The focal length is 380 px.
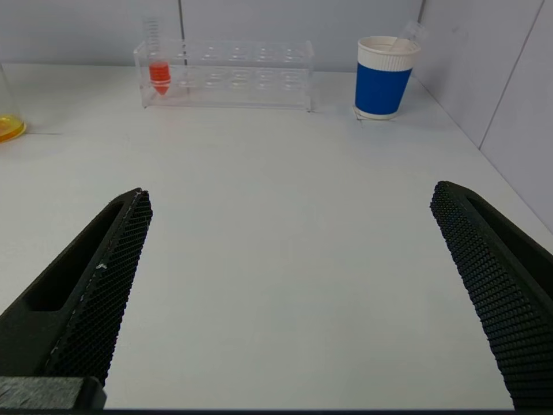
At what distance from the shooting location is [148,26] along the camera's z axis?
2.053 feet

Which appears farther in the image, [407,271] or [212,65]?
[212,65]

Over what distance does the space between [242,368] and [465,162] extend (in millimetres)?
348

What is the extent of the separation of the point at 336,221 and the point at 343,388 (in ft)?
0.51

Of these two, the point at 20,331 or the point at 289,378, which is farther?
the point at 289,378

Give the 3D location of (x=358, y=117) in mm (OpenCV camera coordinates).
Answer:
(110, -122, 516)

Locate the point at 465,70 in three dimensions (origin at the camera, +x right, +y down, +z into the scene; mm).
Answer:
(245, -178, 495)

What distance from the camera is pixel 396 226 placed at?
1.110 ft

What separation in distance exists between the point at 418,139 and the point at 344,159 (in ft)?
0.38

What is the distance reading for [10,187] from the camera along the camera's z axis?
1.183ft

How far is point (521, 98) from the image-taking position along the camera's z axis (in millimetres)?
388

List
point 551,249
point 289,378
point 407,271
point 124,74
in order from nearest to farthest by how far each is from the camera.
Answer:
1. point 289,378
2. point 407,271
3. point 551,249
4. point 124,74

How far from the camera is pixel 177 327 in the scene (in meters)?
0.24

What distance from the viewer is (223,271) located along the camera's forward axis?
28.7 centimetres

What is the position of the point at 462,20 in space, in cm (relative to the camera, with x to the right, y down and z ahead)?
(24.6, -24.7, 50.5)

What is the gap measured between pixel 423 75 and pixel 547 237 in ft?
1.24

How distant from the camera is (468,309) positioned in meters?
0.27

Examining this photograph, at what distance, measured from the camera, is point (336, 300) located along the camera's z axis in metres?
0.27

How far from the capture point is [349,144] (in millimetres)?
458

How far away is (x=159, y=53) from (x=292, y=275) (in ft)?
1.28

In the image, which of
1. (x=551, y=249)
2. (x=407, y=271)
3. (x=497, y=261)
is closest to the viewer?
(x=497, y=261)

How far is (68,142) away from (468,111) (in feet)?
1.63

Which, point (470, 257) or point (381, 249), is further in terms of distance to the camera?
point (381, 249)
